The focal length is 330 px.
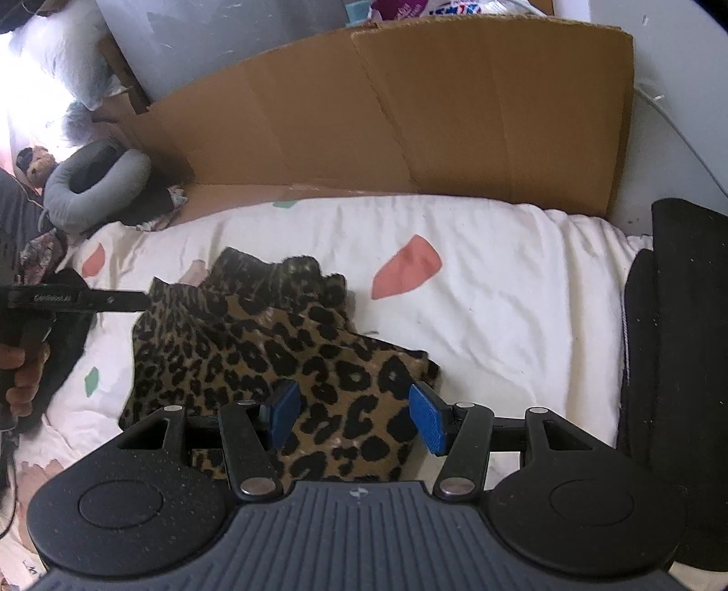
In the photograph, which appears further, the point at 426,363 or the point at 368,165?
the point at 368,165

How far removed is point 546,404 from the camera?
197 millimetres

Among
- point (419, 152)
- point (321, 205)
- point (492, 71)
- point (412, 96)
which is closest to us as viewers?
point (492, 71)

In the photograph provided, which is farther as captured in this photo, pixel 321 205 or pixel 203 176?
pixel 203 176

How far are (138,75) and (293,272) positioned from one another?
0.60 m

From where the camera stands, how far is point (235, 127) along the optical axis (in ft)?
1.44

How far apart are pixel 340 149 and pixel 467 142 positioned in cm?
16.4

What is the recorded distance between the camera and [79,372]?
0.39 metres

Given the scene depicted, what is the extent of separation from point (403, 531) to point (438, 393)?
198 mm

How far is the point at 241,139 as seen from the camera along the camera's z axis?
0.46 meters

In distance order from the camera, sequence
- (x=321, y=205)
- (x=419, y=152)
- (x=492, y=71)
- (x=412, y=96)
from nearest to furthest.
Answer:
(x=492, y=71)
(x=412, y=96)
(x=419, y=152)
(x=321, y=205)

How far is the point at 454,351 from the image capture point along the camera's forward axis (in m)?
0.25

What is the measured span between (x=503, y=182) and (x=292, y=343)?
0.26 m

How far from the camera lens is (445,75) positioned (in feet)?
0.73

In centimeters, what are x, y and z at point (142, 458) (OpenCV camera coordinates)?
(-4.7, 3.1, 5.7)

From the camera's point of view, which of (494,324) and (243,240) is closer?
(494,324)

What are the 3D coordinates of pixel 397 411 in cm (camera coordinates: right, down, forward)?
(2.3, 6.5, 21.4)

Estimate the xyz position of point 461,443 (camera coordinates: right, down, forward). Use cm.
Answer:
(2.3, 3.1, 7.3)

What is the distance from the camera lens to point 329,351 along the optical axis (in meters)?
0.25

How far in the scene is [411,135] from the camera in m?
0.31

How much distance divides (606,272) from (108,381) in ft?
1.86

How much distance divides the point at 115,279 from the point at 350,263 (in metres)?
0.43

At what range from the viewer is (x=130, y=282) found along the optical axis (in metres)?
0.46
